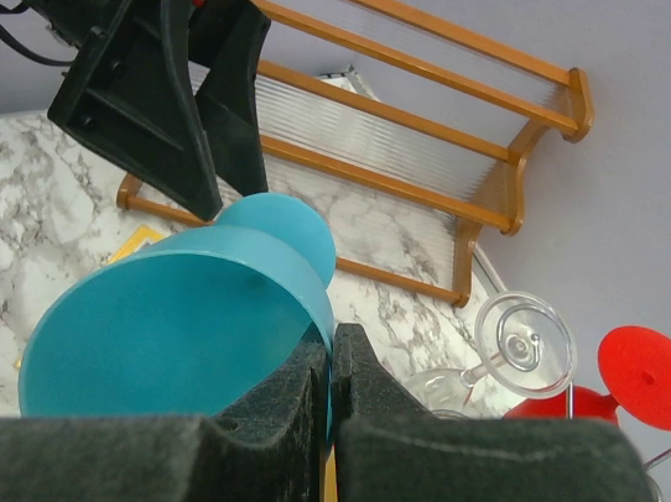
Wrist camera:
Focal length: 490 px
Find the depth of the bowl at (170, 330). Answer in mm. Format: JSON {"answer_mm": 168}
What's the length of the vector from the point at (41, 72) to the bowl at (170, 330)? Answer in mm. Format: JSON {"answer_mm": 692}
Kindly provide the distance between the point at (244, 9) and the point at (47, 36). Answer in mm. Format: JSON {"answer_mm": 494}
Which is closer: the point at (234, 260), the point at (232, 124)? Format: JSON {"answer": "point at (234, 260)"}
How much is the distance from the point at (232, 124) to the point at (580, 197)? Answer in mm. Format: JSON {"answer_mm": 484}
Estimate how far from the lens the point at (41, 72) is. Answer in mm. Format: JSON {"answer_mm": 697}
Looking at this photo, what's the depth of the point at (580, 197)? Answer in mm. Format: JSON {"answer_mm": 616}
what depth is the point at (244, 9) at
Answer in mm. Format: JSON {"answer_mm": 307}
